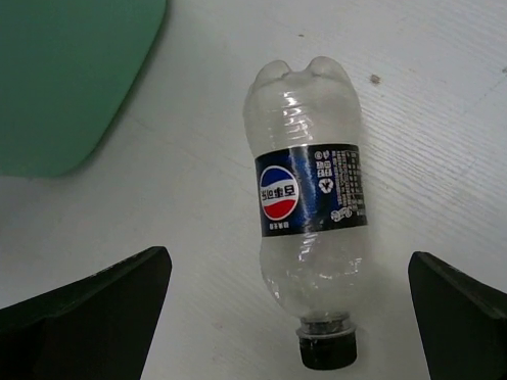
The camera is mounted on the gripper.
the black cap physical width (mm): 16
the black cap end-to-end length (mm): 29
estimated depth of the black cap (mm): 204
